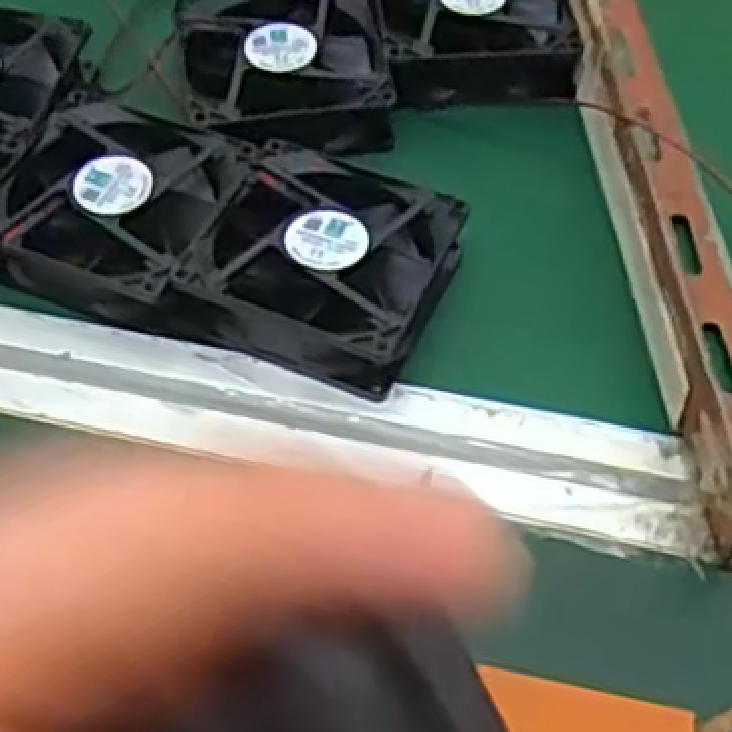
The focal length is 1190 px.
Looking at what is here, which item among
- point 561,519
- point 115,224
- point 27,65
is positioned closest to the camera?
point 561,519

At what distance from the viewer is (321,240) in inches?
15.98

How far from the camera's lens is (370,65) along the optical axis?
1.568 feet

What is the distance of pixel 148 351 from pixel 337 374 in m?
0.065

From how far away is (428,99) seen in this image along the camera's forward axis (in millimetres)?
481

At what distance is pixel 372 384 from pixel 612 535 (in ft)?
0.298

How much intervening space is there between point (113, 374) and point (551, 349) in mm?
177

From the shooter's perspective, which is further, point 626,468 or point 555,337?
point 555,337

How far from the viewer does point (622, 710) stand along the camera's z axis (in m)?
0.318

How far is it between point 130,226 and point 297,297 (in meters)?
0.066

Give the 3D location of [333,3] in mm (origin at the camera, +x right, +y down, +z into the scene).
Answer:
(-13, -149, 486)

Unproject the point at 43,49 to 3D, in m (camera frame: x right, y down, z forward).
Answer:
(-0.129, -0.127, 0.470)

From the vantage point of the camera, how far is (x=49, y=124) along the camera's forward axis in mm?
443

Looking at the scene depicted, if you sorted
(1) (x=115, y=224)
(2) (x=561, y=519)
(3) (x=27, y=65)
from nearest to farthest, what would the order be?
(2) (x=561, y=519) < (1) (x=115, y=224) < (3) (x=27, y=65)

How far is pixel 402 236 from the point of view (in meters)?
0.426

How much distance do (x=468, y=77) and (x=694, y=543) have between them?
0.209 meters

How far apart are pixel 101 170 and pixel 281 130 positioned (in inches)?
2.73

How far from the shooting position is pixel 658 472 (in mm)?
386

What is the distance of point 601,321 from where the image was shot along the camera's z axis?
1.570ft

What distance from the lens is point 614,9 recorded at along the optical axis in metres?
0.515

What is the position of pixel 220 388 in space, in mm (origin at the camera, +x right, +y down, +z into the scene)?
(-49, 7, 397)

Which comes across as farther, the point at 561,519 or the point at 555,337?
the point at 555,337
